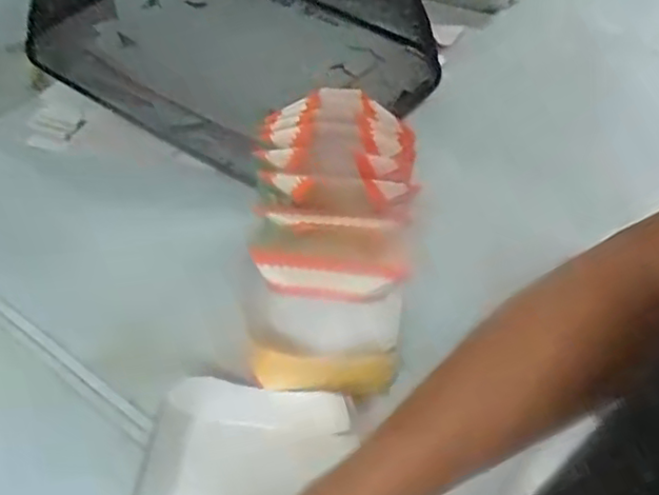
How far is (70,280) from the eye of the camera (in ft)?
2.305

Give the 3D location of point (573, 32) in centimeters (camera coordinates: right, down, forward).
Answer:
(34.3, -30.3, 98.0)

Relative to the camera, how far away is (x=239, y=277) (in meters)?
0.703

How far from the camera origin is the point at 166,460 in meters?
0.549

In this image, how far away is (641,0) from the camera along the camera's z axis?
45.17 inches

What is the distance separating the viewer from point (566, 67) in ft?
3.195

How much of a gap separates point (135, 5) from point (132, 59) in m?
0.096

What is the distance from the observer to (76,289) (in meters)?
0.704

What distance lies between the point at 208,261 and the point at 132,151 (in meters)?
0.142

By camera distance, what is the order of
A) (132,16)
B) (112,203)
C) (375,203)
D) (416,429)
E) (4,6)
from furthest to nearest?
(4,6), (132,16), (112,203), (375,203), (416,429)

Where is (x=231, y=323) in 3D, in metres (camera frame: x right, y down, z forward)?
(-0.102, 0.079, 0.720)

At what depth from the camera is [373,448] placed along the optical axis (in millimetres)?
370

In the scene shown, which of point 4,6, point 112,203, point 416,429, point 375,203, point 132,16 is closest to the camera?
point 416,429

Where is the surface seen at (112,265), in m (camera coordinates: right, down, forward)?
(-0.220, 0.019, 0.706)

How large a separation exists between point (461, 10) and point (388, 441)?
68.5cm

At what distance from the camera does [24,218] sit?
0.680 m

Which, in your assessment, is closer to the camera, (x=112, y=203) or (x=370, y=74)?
(x=112, y=203)

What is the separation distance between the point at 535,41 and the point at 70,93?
599mm

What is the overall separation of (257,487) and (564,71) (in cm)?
71.0

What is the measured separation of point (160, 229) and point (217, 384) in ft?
0.746

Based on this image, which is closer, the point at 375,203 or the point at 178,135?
the point at 375,203

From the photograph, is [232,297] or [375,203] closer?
[375,203]

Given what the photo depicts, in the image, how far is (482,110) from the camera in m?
0.894
